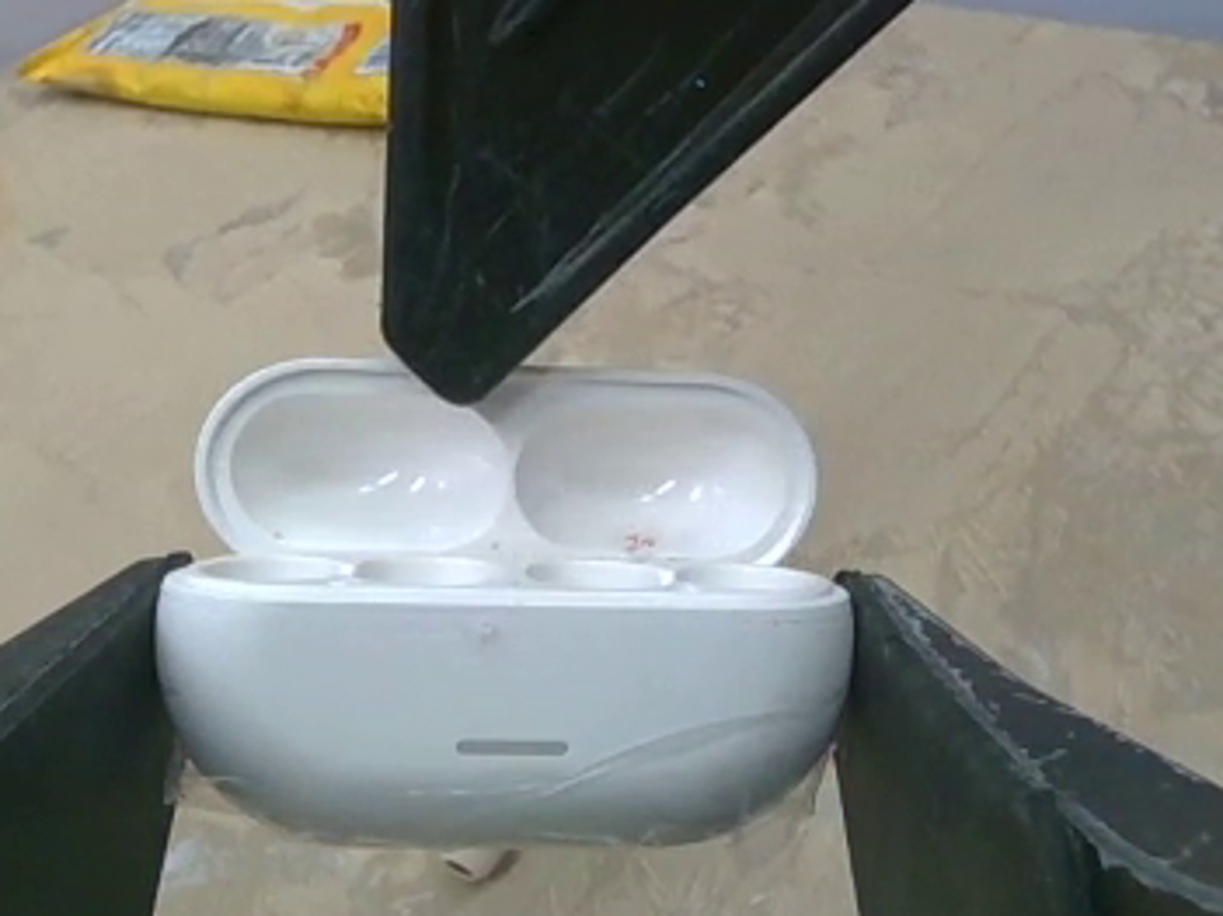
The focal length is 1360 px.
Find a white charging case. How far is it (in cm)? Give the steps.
Pixel: (500, 625)
Edge pixels: (162, 595), (848, 620)
Size in the image = sqrt((848 - 162)**2 + (620 - 595)**2) = 686 px
Real size ~ 6.4 cm
Distance from the camera = focal length * real size / size in the image = 1360 * 6.4 / 686 = 12.7 cm
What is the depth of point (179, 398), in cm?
48.3
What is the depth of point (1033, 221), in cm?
50.9
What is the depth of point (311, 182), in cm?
59.7
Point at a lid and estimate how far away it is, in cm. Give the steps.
Pixel: (329, 454)
Edge pixels: (196, 453), (813, 469)
Size in the image = sqrt((813 - 196)**2 + (469 - 453)**2) = 617 px
Real size ~ 6.6 cm
Distance from the camera = focal length * real size / size in the image = 1360 * 6.6 / 617 = 14.5 cm
